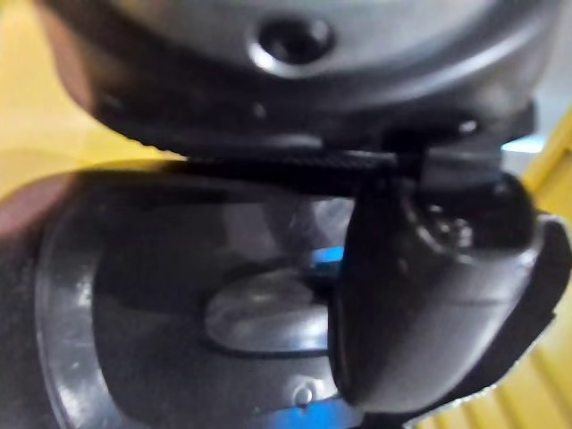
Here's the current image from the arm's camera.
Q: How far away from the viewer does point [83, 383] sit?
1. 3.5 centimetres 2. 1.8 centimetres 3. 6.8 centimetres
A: 3.
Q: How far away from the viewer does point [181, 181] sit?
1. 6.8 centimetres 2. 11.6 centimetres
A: 1.
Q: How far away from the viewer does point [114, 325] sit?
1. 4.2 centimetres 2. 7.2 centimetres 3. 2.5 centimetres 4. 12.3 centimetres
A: 2.
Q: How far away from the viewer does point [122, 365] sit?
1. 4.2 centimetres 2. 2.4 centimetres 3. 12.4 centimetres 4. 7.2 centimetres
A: 4.
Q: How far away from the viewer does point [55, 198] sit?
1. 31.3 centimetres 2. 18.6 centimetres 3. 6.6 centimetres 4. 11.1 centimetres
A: 3.
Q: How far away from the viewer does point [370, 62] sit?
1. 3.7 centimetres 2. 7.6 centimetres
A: 1.
